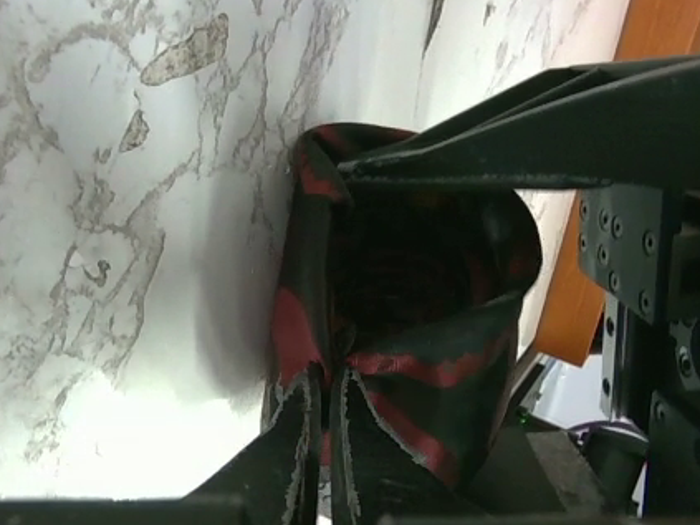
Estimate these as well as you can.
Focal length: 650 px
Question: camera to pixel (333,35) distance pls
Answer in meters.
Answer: It's roughly 0.182 m from the lens.

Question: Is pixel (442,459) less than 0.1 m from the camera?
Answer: No

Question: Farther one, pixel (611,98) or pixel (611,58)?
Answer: Farther: pixel (611,58)

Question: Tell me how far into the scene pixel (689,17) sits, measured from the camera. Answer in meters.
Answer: 0.469 m or so.

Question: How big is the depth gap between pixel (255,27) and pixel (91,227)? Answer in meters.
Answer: Around 0.024 m deeper.

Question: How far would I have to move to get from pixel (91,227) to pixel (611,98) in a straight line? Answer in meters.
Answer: Roughly 0.104 m.

